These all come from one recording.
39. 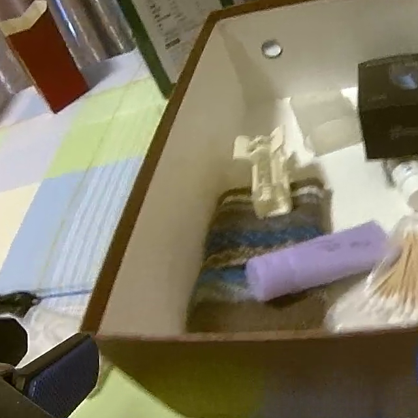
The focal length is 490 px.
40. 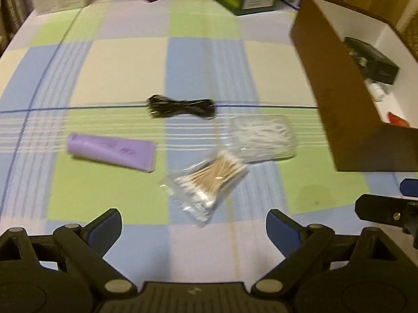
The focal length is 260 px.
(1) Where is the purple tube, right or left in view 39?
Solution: right
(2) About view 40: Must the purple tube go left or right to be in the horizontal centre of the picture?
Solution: right
